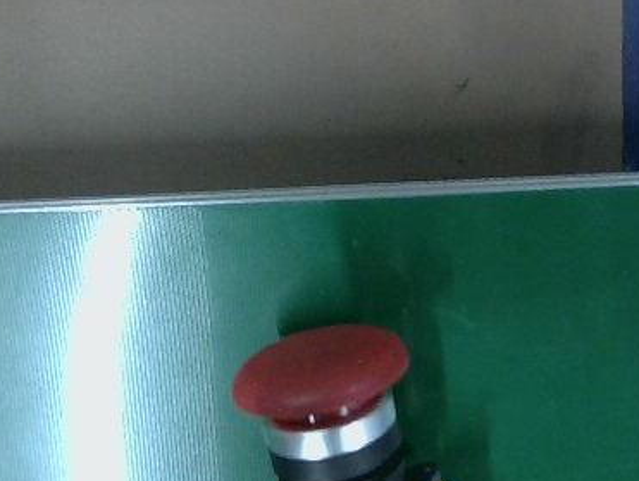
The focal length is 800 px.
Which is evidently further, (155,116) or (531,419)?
(155,116)

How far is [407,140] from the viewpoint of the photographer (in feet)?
0.83

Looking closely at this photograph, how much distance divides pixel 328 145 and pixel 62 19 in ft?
0.31

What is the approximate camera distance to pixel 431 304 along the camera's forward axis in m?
0.19

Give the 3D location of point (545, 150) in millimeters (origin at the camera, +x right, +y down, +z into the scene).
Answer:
(72, -29, 248)

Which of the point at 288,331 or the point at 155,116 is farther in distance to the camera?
the point at 155,116

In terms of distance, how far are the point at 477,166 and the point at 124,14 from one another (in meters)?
0.12

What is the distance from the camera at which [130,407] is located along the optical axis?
204mm

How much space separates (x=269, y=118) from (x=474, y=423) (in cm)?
11.9

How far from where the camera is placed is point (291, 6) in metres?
0.25

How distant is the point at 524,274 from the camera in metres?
0.18

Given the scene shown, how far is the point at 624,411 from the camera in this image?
0.615 feet

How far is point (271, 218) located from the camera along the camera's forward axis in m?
0.19

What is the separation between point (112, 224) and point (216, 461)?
0.06 meters

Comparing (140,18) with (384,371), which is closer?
(384,371)

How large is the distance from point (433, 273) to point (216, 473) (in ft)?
0.24

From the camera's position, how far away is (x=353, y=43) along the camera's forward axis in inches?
9.89

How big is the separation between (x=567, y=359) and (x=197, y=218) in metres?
0.10

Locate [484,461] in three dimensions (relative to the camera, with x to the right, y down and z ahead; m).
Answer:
(0.040, 0.054, 0.194)

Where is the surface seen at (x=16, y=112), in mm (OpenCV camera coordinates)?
(-98, -42, 269)

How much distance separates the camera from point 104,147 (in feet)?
0.88

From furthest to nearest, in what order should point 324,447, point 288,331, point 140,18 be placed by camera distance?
point 140,18, point 288,331, point 324,447

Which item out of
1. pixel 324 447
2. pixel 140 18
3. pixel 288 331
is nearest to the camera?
pixel 324 447
